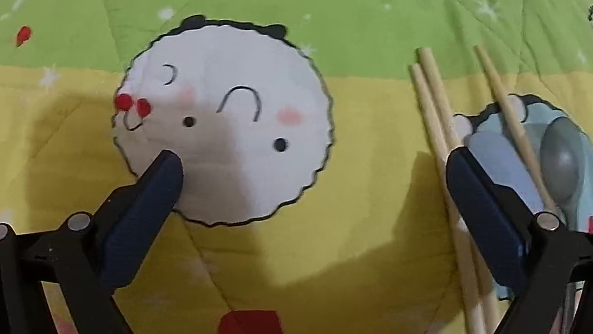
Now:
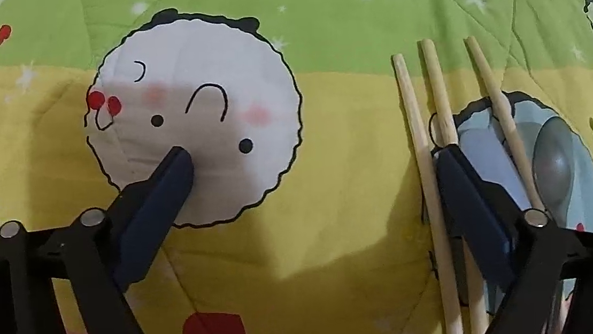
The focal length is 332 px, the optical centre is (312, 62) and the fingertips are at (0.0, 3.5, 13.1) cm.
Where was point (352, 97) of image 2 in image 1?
[377, 100]
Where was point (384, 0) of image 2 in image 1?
[403, 9]
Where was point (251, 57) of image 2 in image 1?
[280, 61]
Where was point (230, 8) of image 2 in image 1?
[258, 15]
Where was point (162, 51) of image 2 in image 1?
[191, 55]
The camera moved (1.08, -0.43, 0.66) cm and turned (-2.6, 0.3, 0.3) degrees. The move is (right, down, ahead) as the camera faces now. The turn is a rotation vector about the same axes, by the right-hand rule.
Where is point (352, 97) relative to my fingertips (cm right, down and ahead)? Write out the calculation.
Match in image 1: (377, 100)
Lens distortion: small
Without the rotation = (377, 100) rotated by (2.6, -0.3, -0.3) degrees = (375, 84)
Disparity in x = 375 - 352 = 23 px
Pixels from centre = 375 - 312 = 63 px
Depth = (focal length * move right - pixels from centre * move ahead) / disparity = (332 * 1.08 - 63 * 0.66) / 23 = (358.56 - 41.58) / 23 = 316.98 / 23 = 13.8 cm
Right of the camera = (x - centre x) * depth / focal length = (352 - 312) * 13.8 / 332 = 1.7 cm
Down from the camera = (y - centre y) * depth / focal length = (97 - 62) * 13.8 / 332 = 1.5 cm
Offset = (right, down, depth) - fingertips = (1.7, 1.5, 13.8) - (0.0, 3.5, 13.1) = (1.7, -2.0, 0.7) cm
Between the fingers? maybe
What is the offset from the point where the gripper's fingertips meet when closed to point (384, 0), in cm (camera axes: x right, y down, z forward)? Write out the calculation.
Match in image 1: (403, 9)
Lens distortion: small
Without the rotation = (403, 9) rotated by (2.6, -0.3, -0.3) degrees = (402, -7)
Disparity in x = 402 - 384 = 18 px
Pixels from centre = 402 - 312 = 90 px
Depth = (focal length * move right - pixels from centre * move ahead) / disparity = (332 * 1.08 - 90 * 0.66) / 18 = (358.56 - 59.4) / 18 = 299.16 / 18 = 16.6 cm
Right of the camera = (x - centre x) * depth / focal length = (384 - 312) * 16.6 / 332 = 3.6 cm
Down from the camera = (y - centre y) * depth / focal length = (0 - 62) * 16.6 / 332 = -3.1 cm
Offset = (right, down, depth) - fingertips = (3.6, -3.1, 16.6) - (0.0, 3.5, 13.1) = (3.6, -6.6, 3.5) cm
Between the fingers? no
